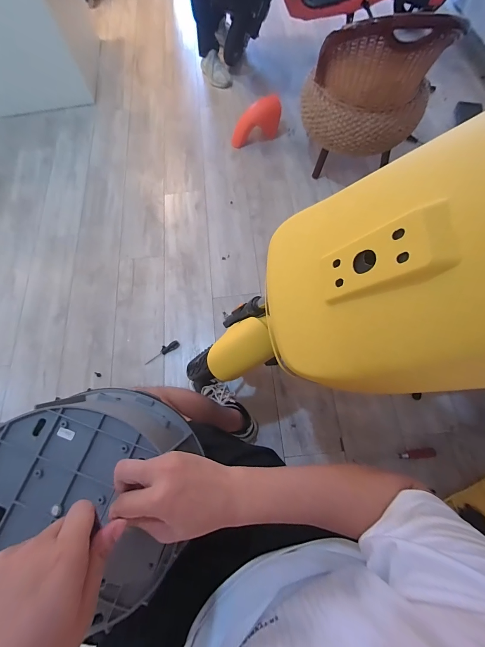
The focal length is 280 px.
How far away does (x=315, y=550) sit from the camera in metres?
0.393

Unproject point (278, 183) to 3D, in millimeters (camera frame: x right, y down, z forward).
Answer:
(169, -661, 1337)

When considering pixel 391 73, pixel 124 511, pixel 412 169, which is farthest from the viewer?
pixel 391 73

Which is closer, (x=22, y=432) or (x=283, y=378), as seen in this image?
(x=22, y=432)

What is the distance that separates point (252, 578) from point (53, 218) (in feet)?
5.040

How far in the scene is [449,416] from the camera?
97.5cm

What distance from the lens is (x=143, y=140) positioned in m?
1.473

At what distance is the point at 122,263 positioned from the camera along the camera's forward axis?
4.029 ft

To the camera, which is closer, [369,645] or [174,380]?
[369,645]

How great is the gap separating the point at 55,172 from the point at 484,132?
5.743 ft

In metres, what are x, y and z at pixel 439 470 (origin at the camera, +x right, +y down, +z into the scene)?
(0.636, 0.476, 0.914)

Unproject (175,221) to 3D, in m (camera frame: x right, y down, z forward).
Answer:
(-0.311, -0.472, 1.311)

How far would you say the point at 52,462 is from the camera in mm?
335

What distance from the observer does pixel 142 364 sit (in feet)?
3.490

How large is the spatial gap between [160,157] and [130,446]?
1.502m

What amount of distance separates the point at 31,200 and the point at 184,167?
0.750m

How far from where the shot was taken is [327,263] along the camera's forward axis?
356mm

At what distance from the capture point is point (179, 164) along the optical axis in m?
1.417

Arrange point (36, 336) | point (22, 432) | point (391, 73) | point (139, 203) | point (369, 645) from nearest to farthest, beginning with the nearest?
point (369, 645) → point (22, 432) → point (391, 73) → point (36, 336) → point (139, 203)

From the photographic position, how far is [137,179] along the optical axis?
4.550 ft

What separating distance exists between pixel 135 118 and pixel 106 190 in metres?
0.496

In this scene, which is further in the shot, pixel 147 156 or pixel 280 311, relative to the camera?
pixel 147 156

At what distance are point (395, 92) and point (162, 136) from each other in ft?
3.580
